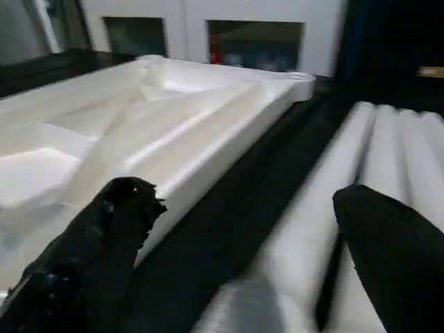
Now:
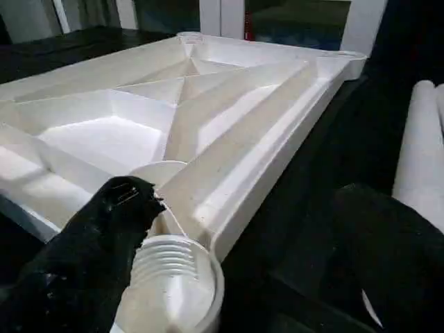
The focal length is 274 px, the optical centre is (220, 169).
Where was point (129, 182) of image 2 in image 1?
on the gripper
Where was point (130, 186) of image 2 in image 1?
on the gripper
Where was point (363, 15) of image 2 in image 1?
[318, 35]
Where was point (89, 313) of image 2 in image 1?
on the gripper
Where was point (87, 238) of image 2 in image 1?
on the gripper
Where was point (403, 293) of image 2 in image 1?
on the gripper
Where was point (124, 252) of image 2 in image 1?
on the gripper
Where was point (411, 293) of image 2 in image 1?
on the gripper
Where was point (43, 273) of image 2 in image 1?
on the gripper
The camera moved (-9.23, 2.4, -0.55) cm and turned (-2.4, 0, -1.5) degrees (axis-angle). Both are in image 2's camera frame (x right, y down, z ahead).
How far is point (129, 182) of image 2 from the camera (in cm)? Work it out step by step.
Same point in image 1: it moves with the camera, so can't triangulate
Depth ≈ 8.1 cm
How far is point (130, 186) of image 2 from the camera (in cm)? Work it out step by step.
Same point in image 1: it moves with the camera, so can't triangulate
Depth ≈ 8.1 cm
